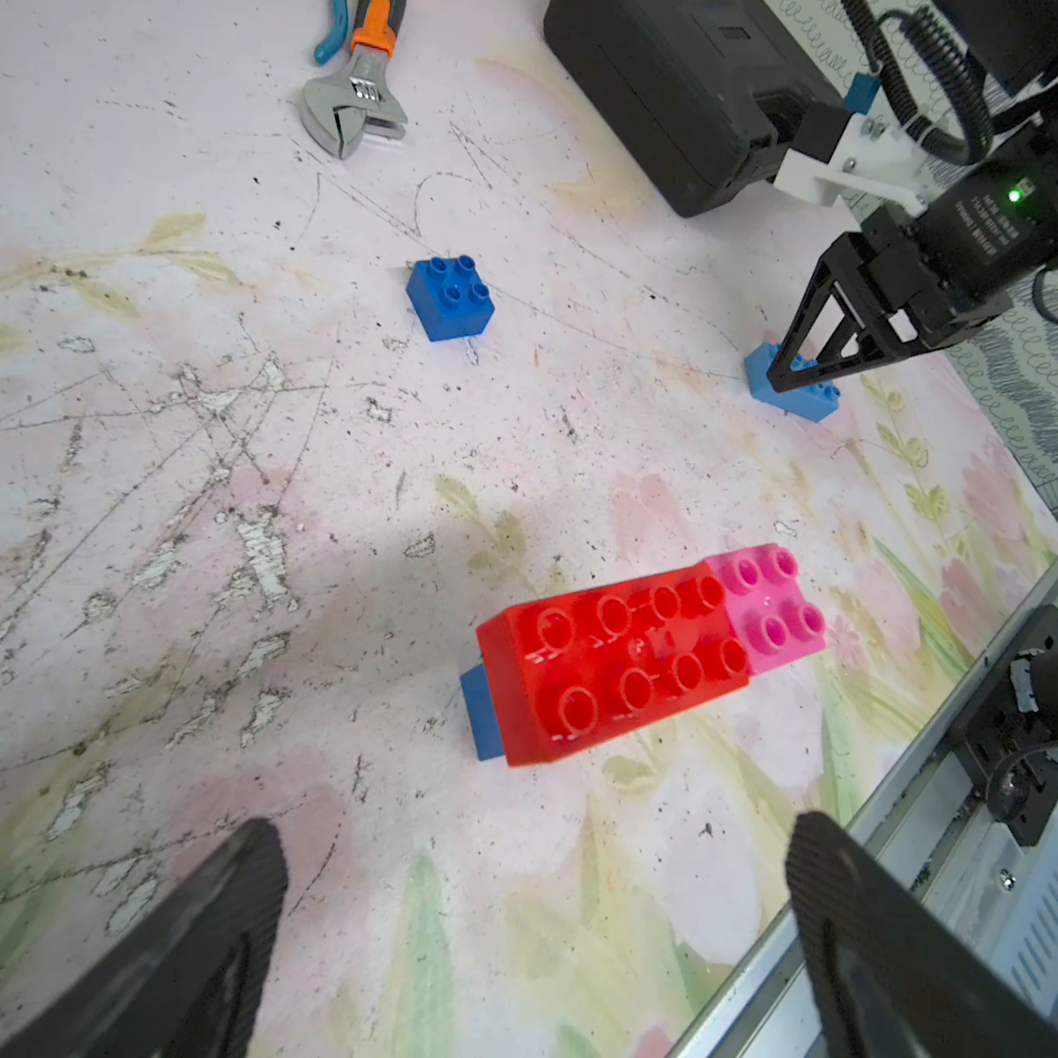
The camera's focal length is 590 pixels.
1. If the image is revealed gradually from the bottom up, which of the blue square lego brick seen at (x=445, y=288) or the red toy block seen at (x=604, y=659) appears last?
The blue square lego brick.
2. If the red toy block seen at (x=604, y=659) and the blue square lego brick seen at (x=445, y=288) were packed in a box in reverse order from how the photo shows them, which side would the red toy block seen at (x=604, y=659) be on, right or left?
Left.
3. If the image were flipped only top to bottom, which side of the blue square lego brick seen at (x=445, y=288) would the red toy block seen at (x=604, y=659) be on, right or left?
Right.
